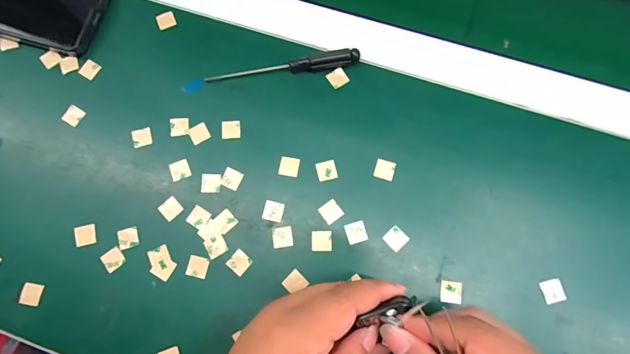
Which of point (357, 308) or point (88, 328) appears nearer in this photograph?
point (357, 308)

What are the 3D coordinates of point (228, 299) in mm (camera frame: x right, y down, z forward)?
(-65, 92, 256)

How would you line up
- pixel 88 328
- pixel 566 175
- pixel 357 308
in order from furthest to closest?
pixel 566 175 > pixel 88 328 > pixel 357 308

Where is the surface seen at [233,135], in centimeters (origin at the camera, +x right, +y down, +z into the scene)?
(-6.9, -3.5, 28.6)

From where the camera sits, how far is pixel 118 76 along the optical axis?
0.302m

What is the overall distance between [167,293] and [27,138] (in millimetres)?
180

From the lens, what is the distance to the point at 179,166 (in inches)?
11.04

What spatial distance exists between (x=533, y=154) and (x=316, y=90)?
0.620ft

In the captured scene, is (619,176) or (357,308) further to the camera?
(619,176)

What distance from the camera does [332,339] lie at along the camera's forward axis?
187 mm

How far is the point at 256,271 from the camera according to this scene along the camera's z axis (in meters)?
0.260

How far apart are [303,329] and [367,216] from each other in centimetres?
11.2

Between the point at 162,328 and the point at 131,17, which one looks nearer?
the point at 162,328

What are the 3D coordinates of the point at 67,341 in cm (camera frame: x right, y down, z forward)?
(-18.3, 12.1, 24.9)

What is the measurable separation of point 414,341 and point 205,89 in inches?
9.76

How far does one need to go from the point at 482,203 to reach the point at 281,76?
19.9 centimetres

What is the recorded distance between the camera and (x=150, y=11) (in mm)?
312

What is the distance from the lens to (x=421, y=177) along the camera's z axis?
0.273 metres

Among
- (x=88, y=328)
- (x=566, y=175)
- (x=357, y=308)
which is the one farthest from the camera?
(x=566, y=175)

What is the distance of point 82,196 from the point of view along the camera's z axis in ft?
0.909

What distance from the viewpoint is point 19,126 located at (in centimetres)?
28.8

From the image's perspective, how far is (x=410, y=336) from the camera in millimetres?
204
